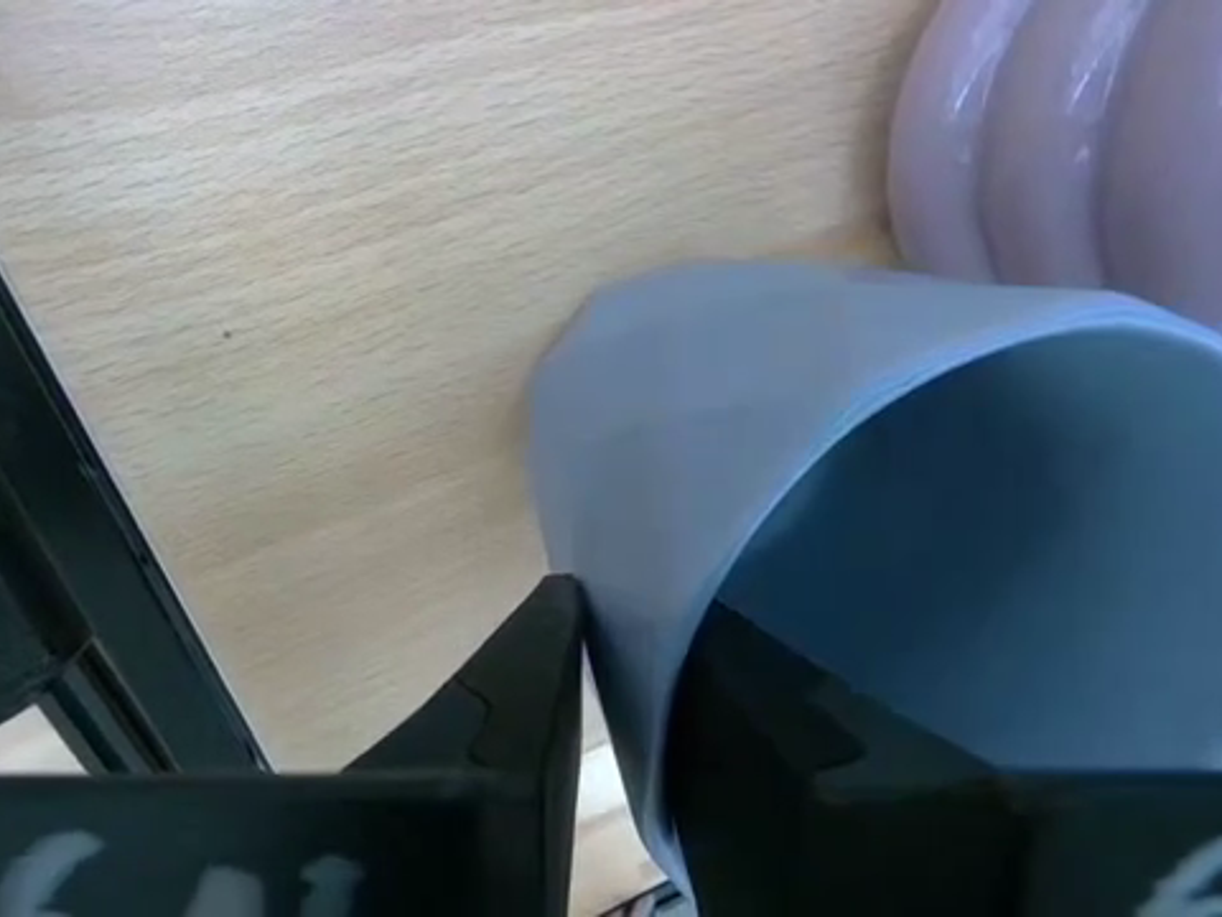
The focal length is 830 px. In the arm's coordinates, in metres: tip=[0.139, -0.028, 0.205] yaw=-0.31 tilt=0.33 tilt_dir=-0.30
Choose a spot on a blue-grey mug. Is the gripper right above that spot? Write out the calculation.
Blue-grey mug: pixel (933, 485)
Spot straight below the gripper: (475, 451)
Gap right in the image ~ 0.072 m
Gap up in the image ~ 0.002 m
Image right, in the arm's axes = (cos(yaw), sin(yaw)) = (cos(-0.31), sin(-0.31)) = (0.952, -0.305)
Image up, in the arm's axes = (-sin(yaw), cos(yaw)) = (0.305, 0.952)
Move = gap right * image right + gap up * image up = 0.072 * (0.952, -0.305) + 0.002 * (0.305, 0.952) = (0.069, -0.020) m
Target = tip + move = (0.139, -0.028) + (0.069, -0.020) = (0.208, -0.048) m
Distance to move = sqrt(0.069**2 + (-0.020)**2) = 0.072 m
Lined up (within 0.02 m)? 0.072 >= 0.02, so no
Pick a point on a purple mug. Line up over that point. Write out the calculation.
Purple mug: pixel (1136, 154)
Spot straight below the gripper: (475, 451)
Gap right in the image ~ 0.089 m
Gap up in the image ~ 0.058 m
Image right, in the arm's axes = (cos(yaw), sin(yaw)) = (cos(-0.31), sin(-0.31)) = (0.952, -0.305)
Image up, in the arm's axes = (-sin(yaw), cos(yaw)) = (0.305, 0.952)
Move = gap right * image right + gap up * image up = 0.089 * (0.952, -0.305) + 0.058 * (0.305, 0.952) = (0.102, 0.028) m
Target = tip + move = (0.139, -0.028) + (0.102, 0.028) = (0.241, 0.000) m
Distance to move = sqrt(0.102**2 + 0.028**2) = 0.106 m
Lined up before moving (within 0.02 m)? 0.106 >= 0.02, so no
